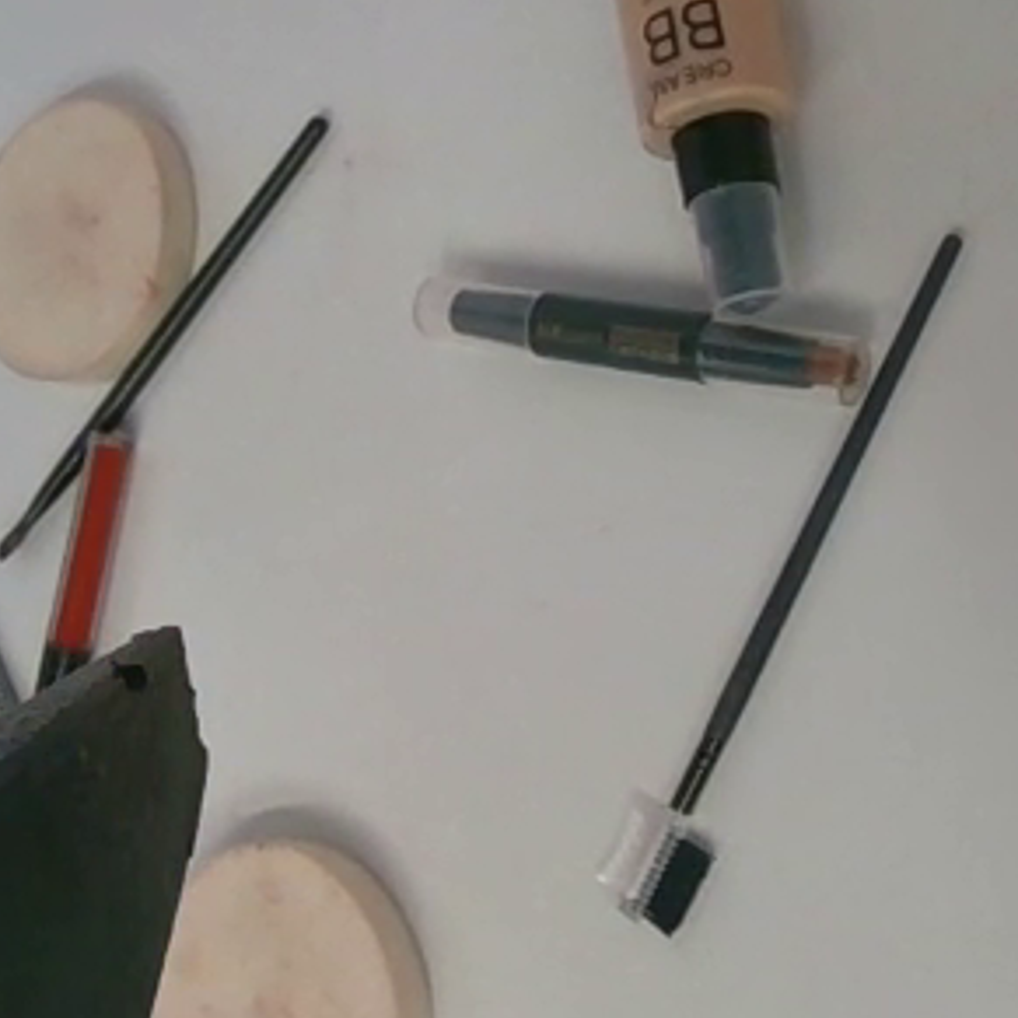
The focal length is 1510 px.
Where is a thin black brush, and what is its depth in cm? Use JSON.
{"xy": [662, 855], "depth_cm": 35.7}
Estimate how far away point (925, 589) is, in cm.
33.4
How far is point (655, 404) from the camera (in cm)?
37.0
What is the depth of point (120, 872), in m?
0.12
